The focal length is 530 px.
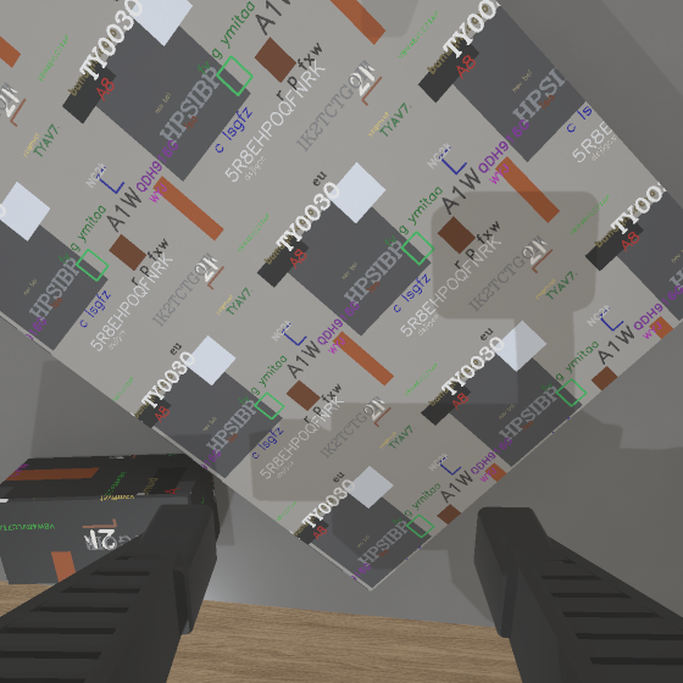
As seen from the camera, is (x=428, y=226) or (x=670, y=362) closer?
(x=428, y=226)

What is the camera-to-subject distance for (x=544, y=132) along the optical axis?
0.483 ft

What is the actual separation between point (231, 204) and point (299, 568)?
0.15 m

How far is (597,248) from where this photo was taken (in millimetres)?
157

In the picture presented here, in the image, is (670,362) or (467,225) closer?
(467,225)

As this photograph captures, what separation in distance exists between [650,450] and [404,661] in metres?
1.01

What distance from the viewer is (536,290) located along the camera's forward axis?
0.16 metres

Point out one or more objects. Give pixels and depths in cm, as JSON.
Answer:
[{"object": "box", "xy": [89, 509], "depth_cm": 17.4}, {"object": "book", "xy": [326, 245], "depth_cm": 15.8}]

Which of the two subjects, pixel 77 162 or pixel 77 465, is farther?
pixel 77 465

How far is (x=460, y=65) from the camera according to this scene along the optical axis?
0.467 feet

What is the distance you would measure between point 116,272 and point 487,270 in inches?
4.43

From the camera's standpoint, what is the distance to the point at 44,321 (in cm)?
16.6

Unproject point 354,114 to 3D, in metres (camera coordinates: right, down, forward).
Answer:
(0.004, -0.063, 0.146)

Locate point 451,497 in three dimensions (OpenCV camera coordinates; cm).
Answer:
(3.8, 5.4, 18.4)

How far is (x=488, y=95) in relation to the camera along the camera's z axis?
0.14m

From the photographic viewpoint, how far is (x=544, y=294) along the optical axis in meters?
0.16

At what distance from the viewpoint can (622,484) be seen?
0.20m

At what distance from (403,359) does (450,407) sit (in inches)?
0.92
